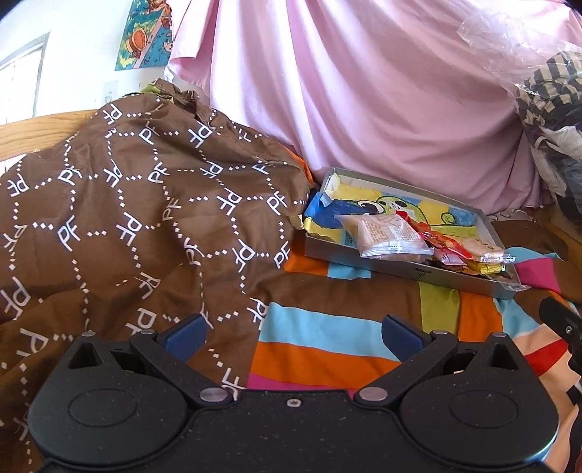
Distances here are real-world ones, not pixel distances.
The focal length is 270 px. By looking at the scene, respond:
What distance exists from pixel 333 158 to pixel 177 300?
43.2 cm

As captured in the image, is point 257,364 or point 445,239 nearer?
point 257,364

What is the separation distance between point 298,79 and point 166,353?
21.54 inches

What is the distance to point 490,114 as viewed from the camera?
1.517 ft

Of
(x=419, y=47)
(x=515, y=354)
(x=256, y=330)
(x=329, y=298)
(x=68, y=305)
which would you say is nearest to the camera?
(x=515, y=354)

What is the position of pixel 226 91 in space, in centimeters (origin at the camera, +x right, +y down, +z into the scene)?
(-13.8, -32.7, 47.7)

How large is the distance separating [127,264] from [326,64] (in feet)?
1.70

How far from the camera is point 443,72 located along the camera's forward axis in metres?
0.44

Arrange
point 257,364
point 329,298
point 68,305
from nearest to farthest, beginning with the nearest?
point 68,305, point 257,364, point 329,298

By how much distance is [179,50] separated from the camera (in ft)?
1.43

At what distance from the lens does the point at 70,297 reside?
16.2 cm

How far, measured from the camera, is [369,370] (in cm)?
26.6

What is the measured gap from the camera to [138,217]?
0.27m

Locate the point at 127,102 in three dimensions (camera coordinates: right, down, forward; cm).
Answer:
(-24.8, -22.2, 30.5)

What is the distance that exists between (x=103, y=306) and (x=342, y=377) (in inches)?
9.37

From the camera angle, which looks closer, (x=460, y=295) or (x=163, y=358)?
(x=163, y=358)

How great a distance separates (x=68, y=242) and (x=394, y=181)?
55.5 centimetres

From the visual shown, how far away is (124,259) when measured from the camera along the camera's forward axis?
9.74 inches

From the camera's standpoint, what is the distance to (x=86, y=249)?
21.9 centimetres

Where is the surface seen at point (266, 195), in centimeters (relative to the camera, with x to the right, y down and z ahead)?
(-3.6, -7.3, 35.0)

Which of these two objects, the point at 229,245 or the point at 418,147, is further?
the point at 418,147

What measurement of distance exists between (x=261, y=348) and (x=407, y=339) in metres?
0.19

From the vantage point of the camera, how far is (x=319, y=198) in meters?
0.43
